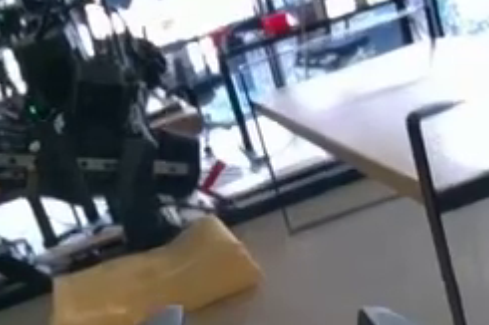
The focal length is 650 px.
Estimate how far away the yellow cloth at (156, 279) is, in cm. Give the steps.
True size: about 18.6 cm
Opposite edges: (53, 320), (243, 246)
Size in pixels = sqrt((243 - 53)^2 + (320 - 246)^2) = 204 px
Depth = focal length * true size / size in pixels = 650 * 18.6 / 204 = 59.3 cm
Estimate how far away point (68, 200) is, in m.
0.59
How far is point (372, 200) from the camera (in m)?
0.72
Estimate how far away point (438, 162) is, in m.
0.30
